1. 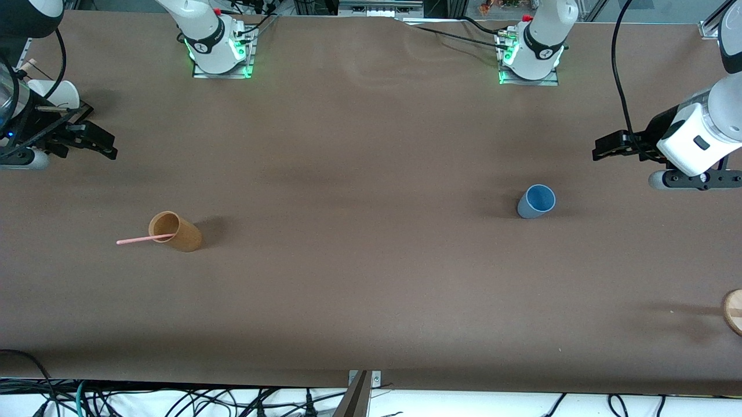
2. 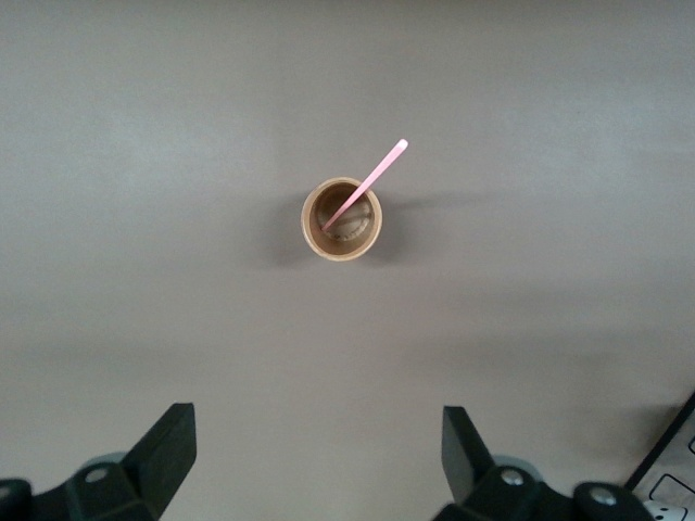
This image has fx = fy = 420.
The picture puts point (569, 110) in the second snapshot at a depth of 51.8cm.
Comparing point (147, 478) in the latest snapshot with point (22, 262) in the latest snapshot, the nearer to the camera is point (147, 478) in the latest snapshot.
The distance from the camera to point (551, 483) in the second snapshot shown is 59.6cm.
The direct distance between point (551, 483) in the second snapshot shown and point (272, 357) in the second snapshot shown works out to 43.7cm.
